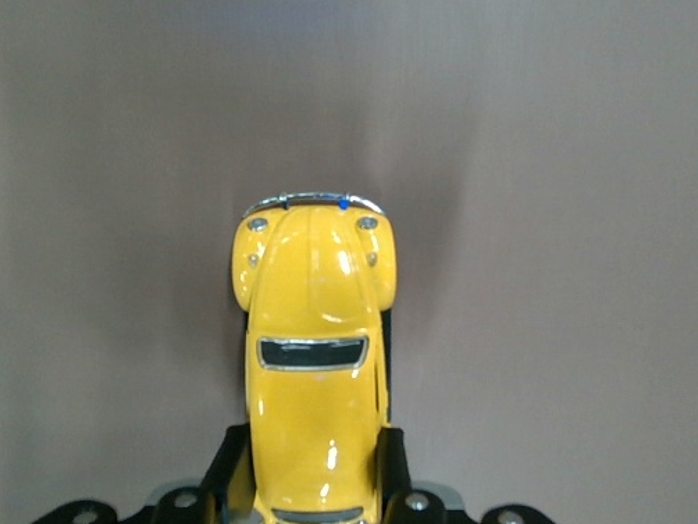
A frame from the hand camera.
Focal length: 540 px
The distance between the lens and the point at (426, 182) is 6.4 in.
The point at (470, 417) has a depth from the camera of 6.9 in.
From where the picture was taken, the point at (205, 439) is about 6.8 in away.
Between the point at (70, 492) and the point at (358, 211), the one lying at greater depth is the point at (70, 492).
